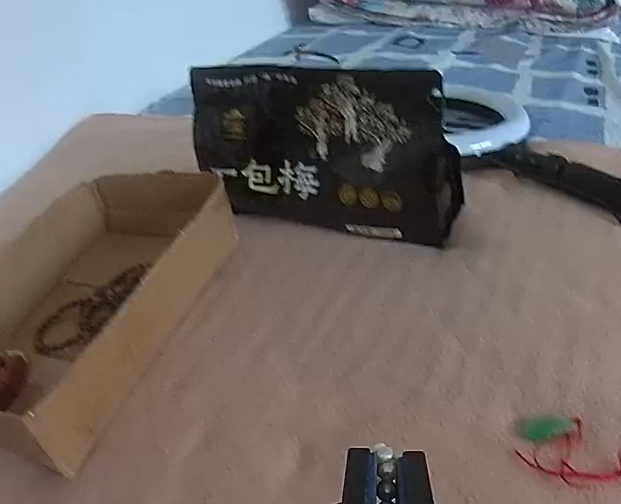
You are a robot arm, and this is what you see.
Which is the far one, the point at (x=23, y=498) or the point at (x=201, y=82)? Reply in plain English. -> the point at (x=201, y=82)
Which is the far one, the point at (x=517, y=476) or the point at (x=64, y=277)? Reply in plain English. -> the point at (x=64, y=277)
Which is the far one, the point at (x=251, y=55) or the point at (x=245, y=336)? Reply in plain English. -> the point at (x=251, y=55)
